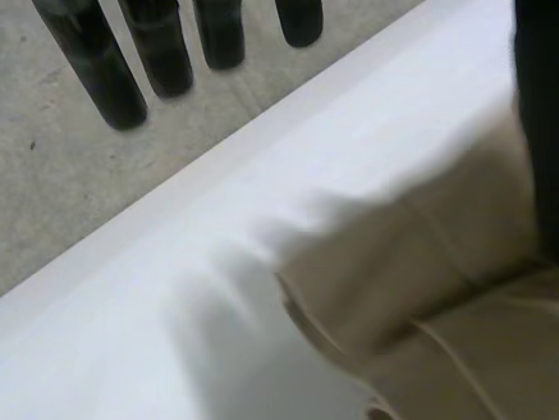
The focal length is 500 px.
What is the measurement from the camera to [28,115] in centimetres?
48.5

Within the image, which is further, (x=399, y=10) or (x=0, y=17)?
(x=399, y=10)

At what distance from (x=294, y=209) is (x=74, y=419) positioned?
13.9 cm

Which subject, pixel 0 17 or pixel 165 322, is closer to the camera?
pixel 165 322

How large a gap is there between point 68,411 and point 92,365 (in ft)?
0.090

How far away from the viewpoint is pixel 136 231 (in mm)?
415

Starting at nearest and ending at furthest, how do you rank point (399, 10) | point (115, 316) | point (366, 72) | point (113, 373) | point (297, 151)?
point (113, 373) → point (115, 316) → point (297, 151) → point (366, 72) → point (399, 10)

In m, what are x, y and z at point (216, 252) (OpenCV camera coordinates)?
(-0.033, 0.023, 0.271)

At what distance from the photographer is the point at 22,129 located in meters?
0.485

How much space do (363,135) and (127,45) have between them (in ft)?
0.998

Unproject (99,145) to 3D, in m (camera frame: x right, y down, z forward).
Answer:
(-0.179, -0.064, 0.511)

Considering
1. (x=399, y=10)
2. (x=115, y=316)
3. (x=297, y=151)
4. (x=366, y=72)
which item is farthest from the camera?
(x=399, y=10)

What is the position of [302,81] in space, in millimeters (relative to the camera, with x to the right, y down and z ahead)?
(27, -148, 581)

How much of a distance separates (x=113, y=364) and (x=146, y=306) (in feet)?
0.138

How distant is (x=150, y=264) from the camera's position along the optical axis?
0.317 meters

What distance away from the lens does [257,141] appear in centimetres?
45.5

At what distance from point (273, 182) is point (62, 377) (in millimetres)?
161

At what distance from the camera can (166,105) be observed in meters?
0.530

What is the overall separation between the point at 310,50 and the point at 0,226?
372mm

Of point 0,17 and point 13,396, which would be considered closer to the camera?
point 13,396

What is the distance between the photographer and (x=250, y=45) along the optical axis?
1.815ft

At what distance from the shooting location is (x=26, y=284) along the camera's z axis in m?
0.472

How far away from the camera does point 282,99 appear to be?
1.865ft
